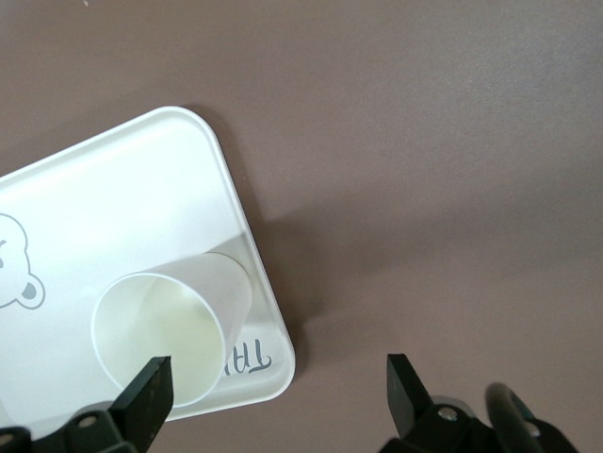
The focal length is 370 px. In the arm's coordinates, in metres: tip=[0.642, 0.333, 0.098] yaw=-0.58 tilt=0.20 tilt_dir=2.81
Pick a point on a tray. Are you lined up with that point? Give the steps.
Tray: pixel (138, 197)
Going straight down, the gripper lands at: (314, 288)
Gap right in the image ≈ -0.129 m
Gap up in the image ≈ 0.065 m
Image right, in the arm's axes = (cos(yaw), sin(yaw)) = (cos(-0.58), sin(-0.58)) = (0.836, -0.548)
Image up, in the arm's axes = (-sin(yaw), cos(yaw)) = (0.548, 0.836)
Move = gap right · image right + gap up · image up = -0.129 · (0.836, -0.548) + 0.065 · (0.548, 0.836) = (-0.072, 0.125) m
Goal = tip + move = (0.642, 0.333) + (-0.072, 0.125) = (0.570, 0.458) m
Distance to move = √((-0.072)² + 0.125²) = 0.144 m
Lined up (within 0.02 m)? 0.144 ≥ 0.02, so no
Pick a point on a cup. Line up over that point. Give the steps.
Cup: pixel (141, 320)
Going straight down, the gripper lands at: (314, 288)
Gap right in the image ≈ -0.102 m
Gap up in the image ≈ -0.008 m
Image right, in the arm's axes = (cos(yaw), sin(yaw)) = (cos(-0.58), sin(-0.58)) = (0.836, -0.548)
Image up, in the arm's axes = (-sin(yaw), cos(yaw)) = (0.548, 0.836)
Move = gap right · image right + gap up · image up = -0.102 · (0.836, -0.548) + (-0.008) · (0.548, 0.836) = (-0.090, 0.049) m
Goal = tip + move = (0.642, 0.333) + (-0.090, 0.049) = (0.552, 0.382) m
Distance to move = √((-0.090)² + 0.049²) = 0.102 m
Already lined up (within 0.02 m)? 0.102 ≥ 0.02, so no
